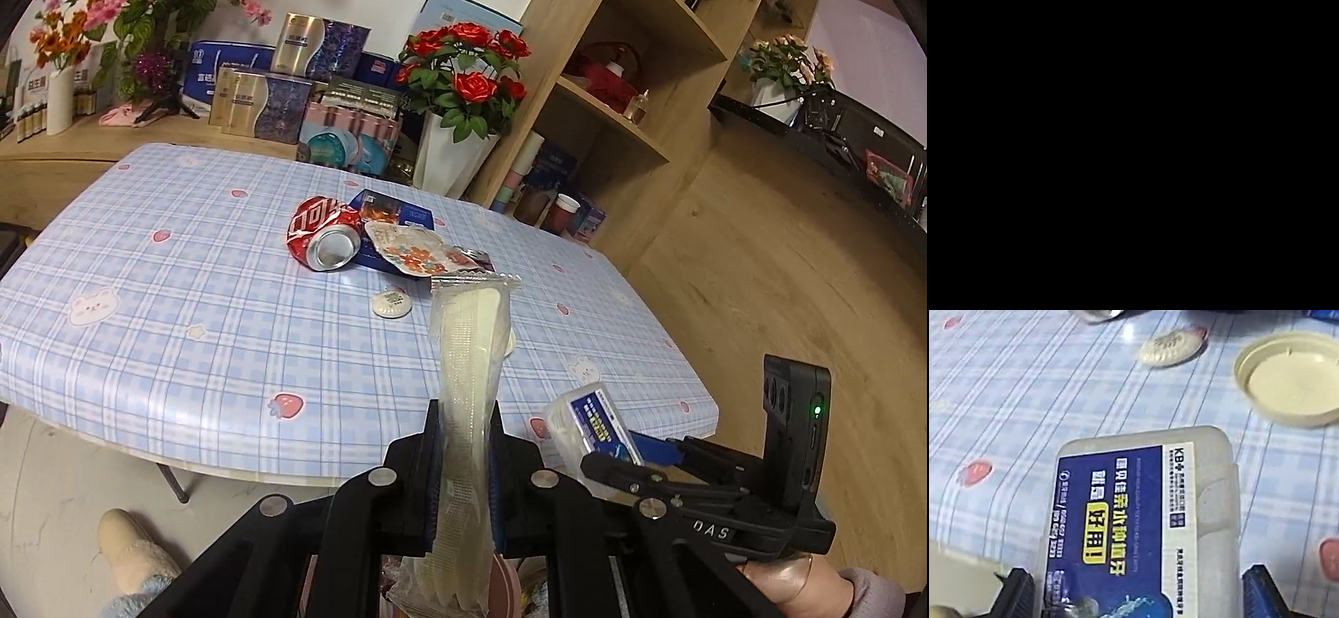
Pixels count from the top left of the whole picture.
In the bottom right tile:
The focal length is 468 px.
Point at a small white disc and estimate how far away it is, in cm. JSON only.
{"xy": [1173, 345], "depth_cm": 35.4}
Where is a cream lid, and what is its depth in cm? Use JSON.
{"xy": [1298, 376], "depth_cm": 31.5}
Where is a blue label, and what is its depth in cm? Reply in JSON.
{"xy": [1138, 561], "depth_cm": 11.3}
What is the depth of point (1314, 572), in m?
0.223
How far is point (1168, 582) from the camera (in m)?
0.108
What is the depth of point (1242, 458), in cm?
28.2
